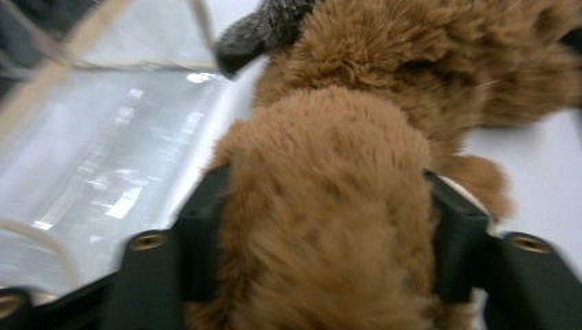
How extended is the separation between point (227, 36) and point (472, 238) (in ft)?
0.551

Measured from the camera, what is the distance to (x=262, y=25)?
17.3 cm

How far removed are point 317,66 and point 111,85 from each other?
11.21 inches

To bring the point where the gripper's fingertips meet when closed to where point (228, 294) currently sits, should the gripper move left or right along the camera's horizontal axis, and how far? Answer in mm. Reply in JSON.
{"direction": "left", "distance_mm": 25}

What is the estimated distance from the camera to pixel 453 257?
7.2 centimetres

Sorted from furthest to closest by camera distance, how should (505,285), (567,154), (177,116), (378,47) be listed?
(177,116), (567,154), (378,47), (505,285)

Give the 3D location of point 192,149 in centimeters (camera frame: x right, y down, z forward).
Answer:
(-8.6, -1.4, 26.1)

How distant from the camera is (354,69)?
0.129 meters

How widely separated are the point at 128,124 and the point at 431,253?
296 millimetres

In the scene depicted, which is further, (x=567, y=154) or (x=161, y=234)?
(x=567, y=154)

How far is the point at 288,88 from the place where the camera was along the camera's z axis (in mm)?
148

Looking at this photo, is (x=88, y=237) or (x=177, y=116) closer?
(x=88, y=237)

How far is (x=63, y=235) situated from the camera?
23.3 cm

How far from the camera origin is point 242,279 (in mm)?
74

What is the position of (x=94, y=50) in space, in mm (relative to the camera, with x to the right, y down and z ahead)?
(-240, -140, 359)

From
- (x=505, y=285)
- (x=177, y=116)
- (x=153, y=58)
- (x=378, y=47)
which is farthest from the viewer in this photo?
(x=153, y=58)

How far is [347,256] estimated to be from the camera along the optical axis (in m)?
0.068

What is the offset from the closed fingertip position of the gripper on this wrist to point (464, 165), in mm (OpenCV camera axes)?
(78, -7, 36)

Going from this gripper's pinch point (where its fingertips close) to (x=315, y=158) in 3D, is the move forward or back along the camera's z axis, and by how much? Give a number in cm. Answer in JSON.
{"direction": "back", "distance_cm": 3.2}

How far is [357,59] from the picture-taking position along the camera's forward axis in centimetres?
13.0

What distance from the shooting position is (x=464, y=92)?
15.3cm

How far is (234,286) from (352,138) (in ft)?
0.165

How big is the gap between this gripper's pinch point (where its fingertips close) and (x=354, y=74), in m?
0.053

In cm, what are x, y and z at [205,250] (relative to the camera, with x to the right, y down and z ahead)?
(-2.1, 2.1, 7.1)

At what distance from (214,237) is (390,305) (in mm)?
44

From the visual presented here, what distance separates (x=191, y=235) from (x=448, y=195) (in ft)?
0.217

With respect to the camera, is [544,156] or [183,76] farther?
[183,76]
